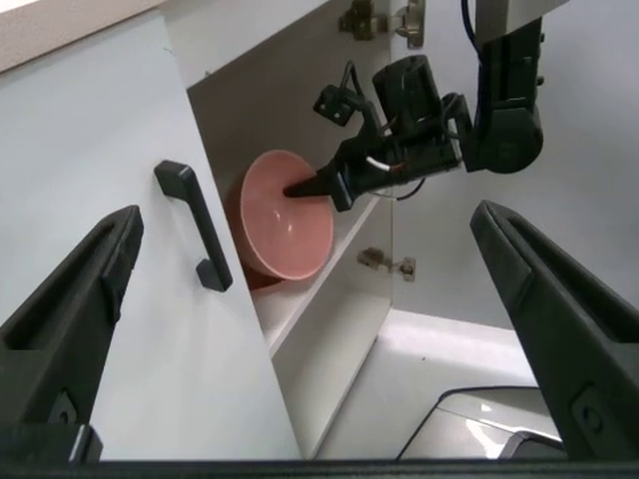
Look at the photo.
What's the front-to-back distance from the spot at 64,73 to the spot at 360,224, relative to the camera?
=> approx. 47.1 centimeters
Distance of the spot at 0,80 from the lens?
=> approx. 15.0 centimeters
Give an estimate of the distance between the bowl at pixel 288,218 and the spot at 337,59.
=> approx. 23.9 centimeters
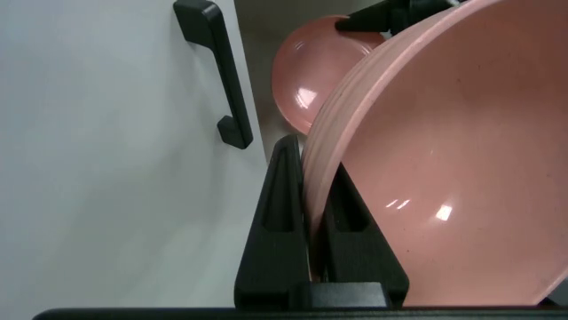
What's the front-to-back distance from the spot at 27,76 to the spot at 163,271, relative to the camera?
=> approx. 9.3 centimeters
Distance of the plate at pixel 302,80 from the lens?
=> approx. 41.9 centimeters
Give an estimate of the distance between the plate at pixel 302,80 and the spot at 27,76.
=> approx. 35.7 centimeters
